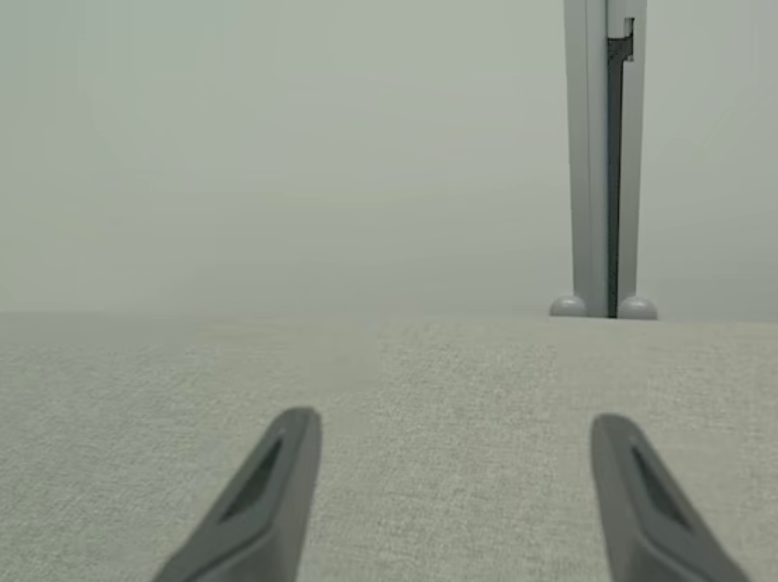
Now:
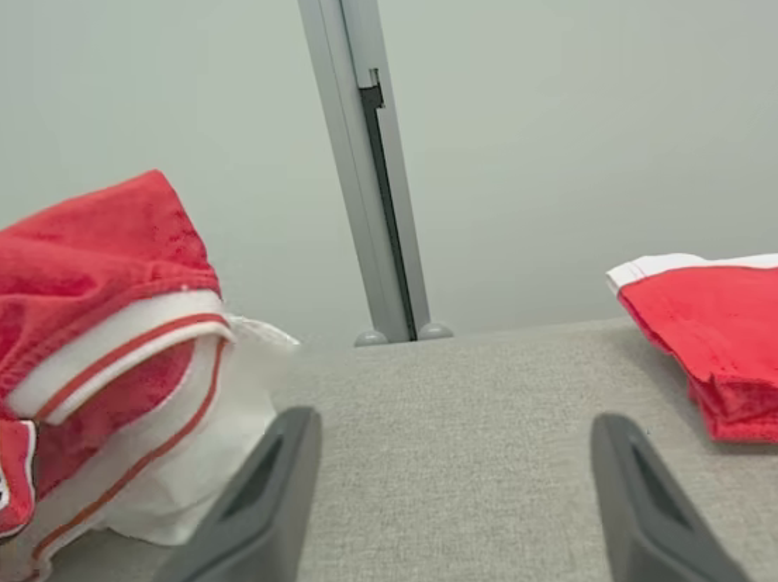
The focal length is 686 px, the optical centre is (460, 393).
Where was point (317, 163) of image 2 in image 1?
[548, 114]
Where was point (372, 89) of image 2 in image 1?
[622, 40]
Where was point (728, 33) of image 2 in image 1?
out of view
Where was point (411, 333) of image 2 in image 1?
[612, 305]
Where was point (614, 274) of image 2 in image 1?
out of view
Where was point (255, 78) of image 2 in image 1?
[501, 18]
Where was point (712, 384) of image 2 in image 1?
out of view
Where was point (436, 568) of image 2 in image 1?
out of view
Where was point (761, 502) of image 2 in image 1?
out of view
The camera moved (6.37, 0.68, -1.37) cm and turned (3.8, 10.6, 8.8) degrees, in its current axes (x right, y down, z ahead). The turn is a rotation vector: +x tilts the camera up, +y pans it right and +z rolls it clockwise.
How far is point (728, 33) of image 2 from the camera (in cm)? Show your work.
Same point in image 1: out of view, so can't triangulate
Depth by eye: about 57.5 cm
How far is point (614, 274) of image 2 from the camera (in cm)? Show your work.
Same point in image 1: out of view, so can't triangulate
Depth by eye: about 38.2 cm
